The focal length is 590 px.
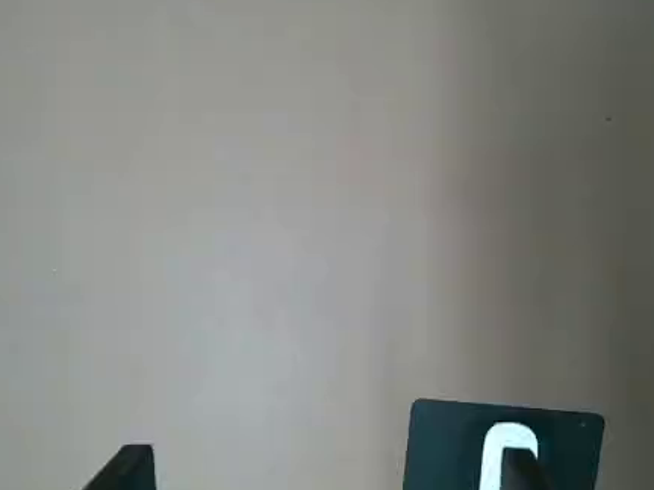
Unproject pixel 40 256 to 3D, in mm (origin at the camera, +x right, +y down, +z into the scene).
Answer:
(-301, 12, 635)

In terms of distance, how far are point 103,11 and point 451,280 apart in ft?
1.452

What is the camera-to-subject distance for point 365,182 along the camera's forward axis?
59.9 centimetres

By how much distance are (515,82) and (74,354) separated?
0.540m

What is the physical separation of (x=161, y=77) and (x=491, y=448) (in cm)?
51.6

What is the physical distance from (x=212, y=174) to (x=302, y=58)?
148 millimetres

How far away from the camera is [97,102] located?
0.614 metres

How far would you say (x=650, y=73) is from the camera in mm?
564

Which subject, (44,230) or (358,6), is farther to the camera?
(44,230)

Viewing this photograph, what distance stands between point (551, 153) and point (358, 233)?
0.211 metres

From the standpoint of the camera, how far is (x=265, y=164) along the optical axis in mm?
606

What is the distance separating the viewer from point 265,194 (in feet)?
1.997

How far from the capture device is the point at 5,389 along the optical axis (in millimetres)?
654

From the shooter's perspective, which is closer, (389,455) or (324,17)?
(324,17)

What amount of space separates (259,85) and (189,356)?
29.2 centimetres

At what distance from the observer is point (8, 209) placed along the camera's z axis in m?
0.633

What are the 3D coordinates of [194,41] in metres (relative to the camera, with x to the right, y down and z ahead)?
(-0.131, -0.203, 0.599)

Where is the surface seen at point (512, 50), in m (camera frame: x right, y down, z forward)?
(0.183, -0.192, 0.573)

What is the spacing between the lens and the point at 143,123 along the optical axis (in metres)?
0.612

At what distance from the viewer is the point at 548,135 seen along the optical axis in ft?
1.898
